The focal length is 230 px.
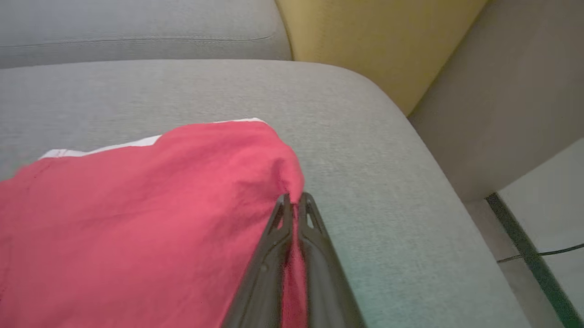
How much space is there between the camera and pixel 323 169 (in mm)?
202

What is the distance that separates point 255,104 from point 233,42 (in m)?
0.23

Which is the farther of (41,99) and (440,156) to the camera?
(440,156)

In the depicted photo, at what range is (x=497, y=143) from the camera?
426mm

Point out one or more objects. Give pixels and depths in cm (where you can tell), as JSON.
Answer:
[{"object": "folded red garment", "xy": [137, 219]}, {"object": "yellow backrest", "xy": [364, 40], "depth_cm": 37.9}]

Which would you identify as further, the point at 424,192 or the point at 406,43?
the point at 406,43

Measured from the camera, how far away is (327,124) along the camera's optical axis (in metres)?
0.24

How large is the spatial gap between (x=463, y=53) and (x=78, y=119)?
1.997ft

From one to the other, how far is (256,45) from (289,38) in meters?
0.08

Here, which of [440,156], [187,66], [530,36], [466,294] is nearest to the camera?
[466,294]

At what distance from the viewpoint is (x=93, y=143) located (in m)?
0.18

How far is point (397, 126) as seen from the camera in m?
0.28

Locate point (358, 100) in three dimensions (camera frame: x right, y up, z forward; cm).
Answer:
(8.6, 10.7, 29.3)

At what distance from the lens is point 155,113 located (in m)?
0.21

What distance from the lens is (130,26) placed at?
36.1cm

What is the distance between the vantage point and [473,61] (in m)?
0.41

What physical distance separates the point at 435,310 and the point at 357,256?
0.06 meters

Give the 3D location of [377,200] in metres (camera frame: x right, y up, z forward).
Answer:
(0.073, -0.016, 0.194)
